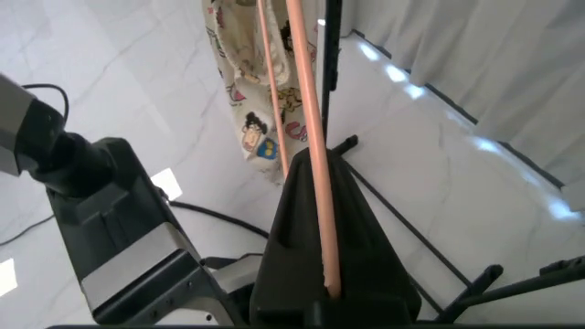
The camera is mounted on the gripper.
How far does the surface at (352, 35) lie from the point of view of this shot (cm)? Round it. 172 centimeters.
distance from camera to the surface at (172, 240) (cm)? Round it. 43 centimeters.
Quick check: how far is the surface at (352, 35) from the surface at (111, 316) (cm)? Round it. 175 centimeters.
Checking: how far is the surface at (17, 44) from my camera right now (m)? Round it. 1.87 meters.
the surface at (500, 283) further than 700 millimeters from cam Yes.
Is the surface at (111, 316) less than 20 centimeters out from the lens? No.
